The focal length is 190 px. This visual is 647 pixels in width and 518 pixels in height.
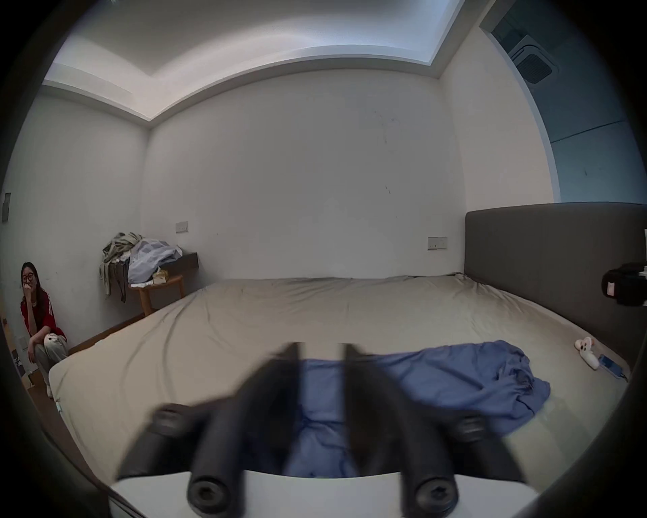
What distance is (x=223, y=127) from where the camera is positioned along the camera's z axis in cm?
128.5

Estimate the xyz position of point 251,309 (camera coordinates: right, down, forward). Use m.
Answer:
(-0.343, 0.234, 0.856)

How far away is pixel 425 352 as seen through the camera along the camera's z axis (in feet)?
1.506

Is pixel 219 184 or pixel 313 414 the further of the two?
pixel 219 184

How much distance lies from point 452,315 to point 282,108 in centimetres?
181.0

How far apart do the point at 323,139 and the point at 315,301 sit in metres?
1.149

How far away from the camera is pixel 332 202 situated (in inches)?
51.85

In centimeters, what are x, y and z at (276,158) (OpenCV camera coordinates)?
(-35.7, -77.4, 129.9)

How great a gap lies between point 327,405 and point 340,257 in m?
1.095

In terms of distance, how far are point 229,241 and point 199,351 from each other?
1.091 metres

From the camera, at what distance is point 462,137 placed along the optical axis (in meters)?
1.060

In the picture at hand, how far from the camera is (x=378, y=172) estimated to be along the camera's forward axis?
1.256 meters

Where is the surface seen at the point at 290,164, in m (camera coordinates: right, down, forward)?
(-0.247, -0.715, 1.298)

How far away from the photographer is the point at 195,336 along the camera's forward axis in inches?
22.45

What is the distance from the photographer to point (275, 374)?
0.229 feet

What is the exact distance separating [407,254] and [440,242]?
0.289 metres

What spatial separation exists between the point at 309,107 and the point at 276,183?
70.2 cm

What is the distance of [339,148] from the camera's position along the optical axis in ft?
4.113

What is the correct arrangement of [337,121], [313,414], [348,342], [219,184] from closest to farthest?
[313,414]
[348,342]
[337,121]
[219,184]

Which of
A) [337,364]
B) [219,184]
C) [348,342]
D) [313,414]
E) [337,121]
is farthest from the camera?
[219,184]

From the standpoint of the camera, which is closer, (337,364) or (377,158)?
(337,364)

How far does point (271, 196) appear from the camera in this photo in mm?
1344
